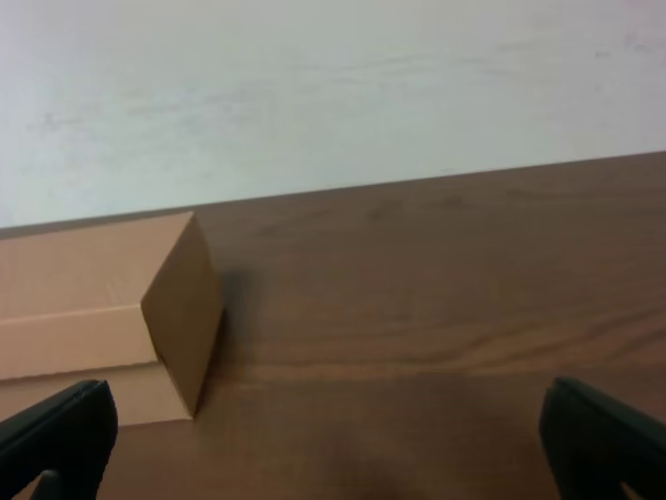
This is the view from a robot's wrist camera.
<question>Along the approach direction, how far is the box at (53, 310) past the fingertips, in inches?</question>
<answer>6.0 inches</answer>
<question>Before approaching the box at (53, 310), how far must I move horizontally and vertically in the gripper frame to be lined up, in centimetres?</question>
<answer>Left 16.2 centimetres / down 7.2 centimetres</answer>
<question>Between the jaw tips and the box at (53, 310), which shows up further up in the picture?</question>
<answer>The box at (53, 310)</answer>
